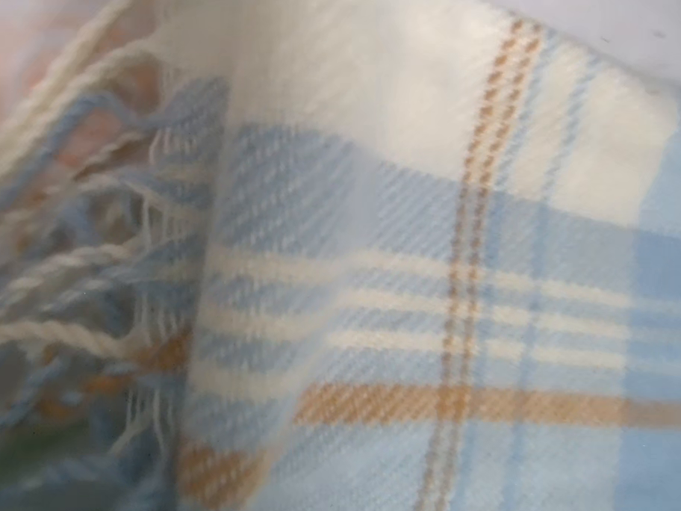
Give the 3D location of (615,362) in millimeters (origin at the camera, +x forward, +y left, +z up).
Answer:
(148, -63, -24)

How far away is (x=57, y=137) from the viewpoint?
0.084m

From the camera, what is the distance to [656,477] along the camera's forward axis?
0.511 ft

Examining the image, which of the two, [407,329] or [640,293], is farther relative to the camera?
[640,293]

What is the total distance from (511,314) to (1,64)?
121 millimetres

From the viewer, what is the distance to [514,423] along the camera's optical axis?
0.129 meters

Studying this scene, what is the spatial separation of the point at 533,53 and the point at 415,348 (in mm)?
74

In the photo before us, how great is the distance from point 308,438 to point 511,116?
79 millimetres

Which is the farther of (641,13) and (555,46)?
(641,13)

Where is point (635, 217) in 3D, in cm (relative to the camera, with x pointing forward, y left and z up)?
(15.4, -7.1, 1.0)

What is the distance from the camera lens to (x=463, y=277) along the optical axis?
0.120 meters

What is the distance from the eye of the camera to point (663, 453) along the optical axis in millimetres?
157

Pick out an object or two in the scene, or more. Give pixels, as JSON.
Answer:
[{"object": "cloth", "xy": [306, 130]}]

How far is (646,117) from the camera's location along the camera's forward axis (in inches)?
6.55

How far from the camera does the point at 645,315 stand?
15.5cm

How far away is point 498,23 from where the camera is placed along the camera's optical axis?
12.8 cm

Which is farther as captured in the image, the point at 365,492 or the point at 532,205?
the point at 532,205
